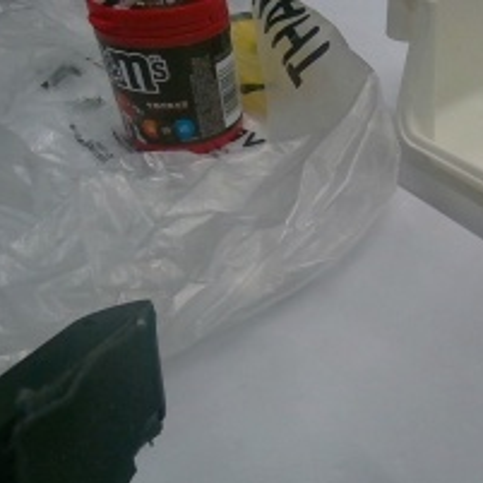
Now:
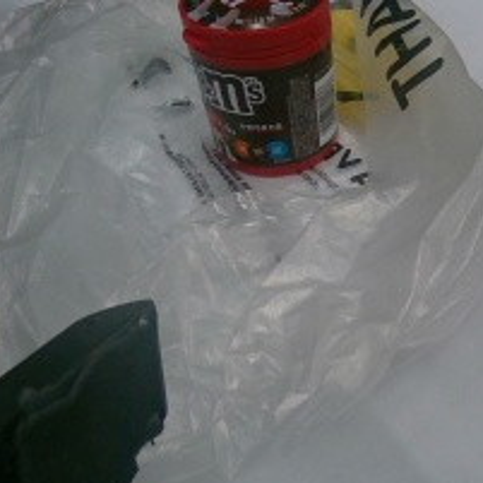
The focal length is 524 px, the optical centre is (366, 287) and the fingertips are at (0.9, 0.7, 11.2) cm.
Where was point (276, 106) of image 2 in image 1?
[180, 84]
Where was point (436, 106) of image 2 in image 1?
[324, 80]
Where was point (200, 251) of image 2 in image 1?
[107, 193]
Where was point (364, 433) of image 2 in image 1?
[263, 347]
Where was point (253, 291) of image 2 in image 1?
[157, 220]
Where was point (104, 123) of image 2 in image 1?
[13, 111]
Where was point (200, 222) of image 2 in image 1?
[107, 169]
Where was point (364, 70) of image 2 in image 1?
[263, 64]
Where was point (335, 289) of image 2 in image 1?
[232, 215]
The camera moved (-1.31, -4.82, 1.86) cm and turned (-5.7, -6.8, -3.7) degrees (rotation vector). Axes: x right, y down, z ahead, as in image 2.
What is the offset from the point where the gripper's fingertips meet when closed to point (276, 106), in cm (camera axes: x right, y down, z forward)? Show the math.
Same point in image 1: (180, 84)
Lens distortion: small
With the camera's turn undone = (180, 84) rotated by (5.7, 6.8, 3.7) degrees = (256, 20)
Shift in y = 20 - 106 = -86 px
Pixels from centre = 20 - 287 = -267 px
Depth = (focal length * move down - pixels from centre * move ahead) / shift = (524 * (-4.82) - (-267) * 1.86) / (-86) = (-2525.68 - (-496.62)) / (-86) = -2029.06 / (-86) = 23.6 cm
Right of the camera = (x - centre x) * depth / focal length = (276 - 366) * 23.6 / 524 = -4.1 cm
Down from the camera = (y - centre y) * depth / focal length = (106 - 287) * 23.6 / 524 = -8.2 cm
Offset = (right, down, depth) - fingertips = (-4.1, -8.2, 23.6) - (0.9, 0.7, 11.2) = (-5.0, -8.9, 12.4) cm
Between the fingers? no
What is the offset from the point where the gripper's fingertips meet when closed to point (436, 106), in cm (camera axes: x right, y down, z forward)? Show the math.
Same point in image 1: (324, 80)
Lens distortion: small
With the camera's turn undone = (324, 80) rotated by (5.7, 6.8, 3.7) degrees = (402, 17)
Shift in y = 17 - 106 = -89 px
Pixels from centre = 17 - 287 = -270 px
Depth = (focal length * move down - pixels from centre * move ahead) / shift = (524 * (-4.82) - (-270) * 1.86) / (-89) = (-2525.68 - (-502.2)) / (-89) = -2023.48 / (-89) = 22.7 cm
Right of the camera = (x - centre x) * depth / focal length = (436 - 366) * 22.7 / 524 = 3.0 cm
Down from the camera = (y - centre y) * depth / focal length = (106 - 287) * 22.7 / 524 = -7.8 cm
Offset = (right, down, depth) - fingertips = (3.0, -7.8, 22.7) - (0.9, 0.7, 11.2) = (2.1, -8.5, 11.5) cm
Between the fingers? no
